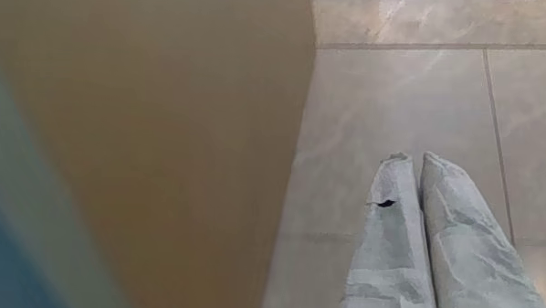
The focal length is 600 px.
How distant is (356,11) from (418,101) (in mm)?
437

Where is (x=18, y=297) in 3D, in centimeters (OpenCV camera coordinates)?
(-28.5, 16.5, 71.3)

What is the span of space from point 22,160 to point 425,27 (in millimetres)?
1271

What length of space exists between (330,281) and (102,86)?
0.578 meters

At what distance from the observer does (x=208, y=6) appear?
0.687m

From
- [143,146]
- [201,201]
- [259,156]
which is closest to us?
[143,146]

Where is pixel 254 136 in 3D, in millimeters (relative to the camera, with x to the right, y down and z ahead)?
(-24, -24, 879)

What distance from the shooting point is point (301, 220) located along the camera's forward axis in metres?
1.046

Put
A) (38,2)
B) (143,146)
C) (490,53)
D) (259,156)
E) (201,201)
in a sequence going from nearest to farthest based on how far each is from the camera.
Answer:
1. (38,2)
2. (143,146)
3. (201,201)
4. (259,156)
5. (490,53)

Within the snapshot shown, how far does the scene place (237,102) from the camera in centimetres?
79.6

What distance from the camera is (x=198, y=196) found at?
650 mm

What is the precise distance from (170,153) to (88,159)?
14.5cm

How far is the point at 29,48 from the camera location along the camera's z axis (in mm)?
374

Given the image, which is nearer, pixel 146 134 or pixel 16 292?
pixel 146 134

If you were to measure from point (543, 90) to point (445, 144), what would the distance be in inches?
11.51

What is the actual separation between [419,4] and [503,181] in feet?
2.321

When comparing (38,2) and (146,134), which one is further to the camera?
(146,134)

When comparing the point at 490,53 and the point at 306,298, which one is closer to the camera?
the point at 306,298

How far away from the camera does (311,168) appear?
1.145 meters

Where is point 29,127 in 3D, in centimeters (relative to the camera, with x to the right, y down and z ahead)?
(-13.9, -1.4, 37.2)

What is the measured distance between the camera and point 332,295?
0.912 m

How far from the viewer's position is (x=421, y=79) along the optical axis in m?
1.324

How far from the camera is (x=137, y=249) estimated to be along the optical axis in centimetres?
50.4
